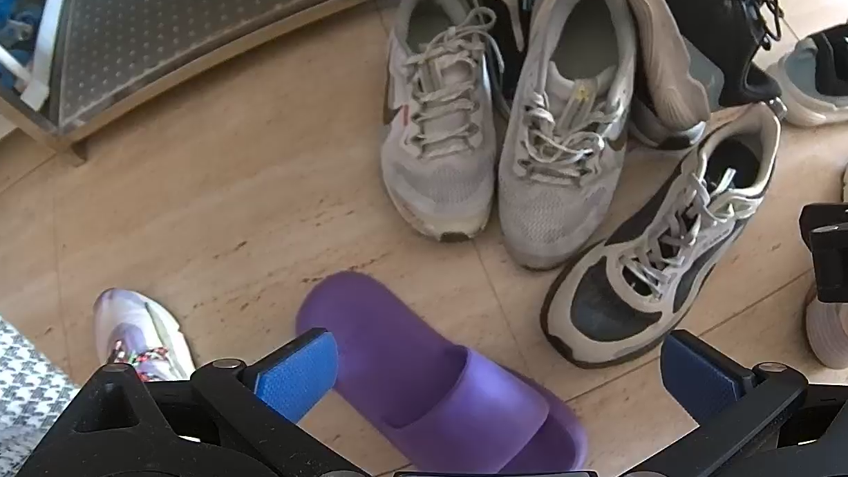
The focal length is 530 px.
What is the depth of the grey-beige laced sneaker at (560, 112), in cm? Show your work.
Real size ≈ 8.4 cm
Edge pixels: (513, 102), (625, 127)
Size in the image = √((625 - 513)² + (127 - 102)²) = 115 px
Distance from the camera = focal length · real size / size in the image = 530 · 8.4 / 115 = 38.7 cm
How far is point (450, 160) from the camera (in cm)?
42.5
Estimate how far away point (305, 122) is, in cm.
48.3
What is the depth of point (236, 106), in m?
0.490
